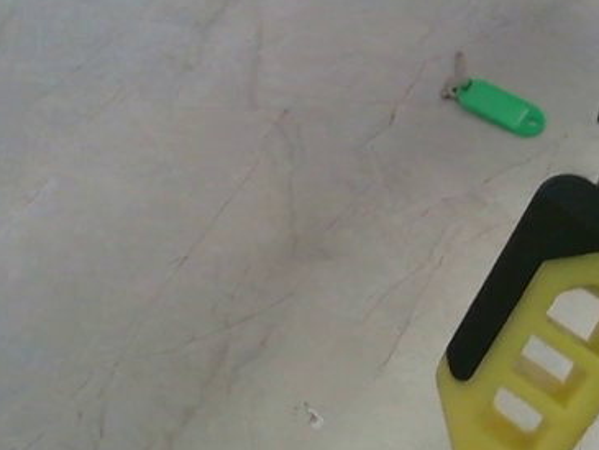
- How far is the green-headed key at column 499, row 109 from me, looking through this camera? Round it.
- 32 cm or so.
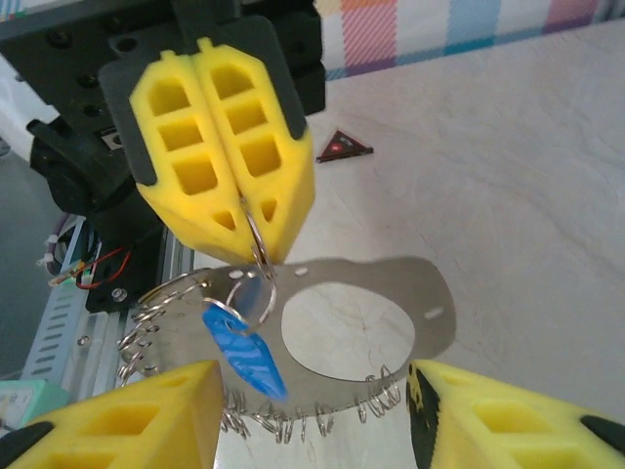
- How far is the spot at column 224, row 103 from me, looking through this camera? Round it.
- 11 cm or so.
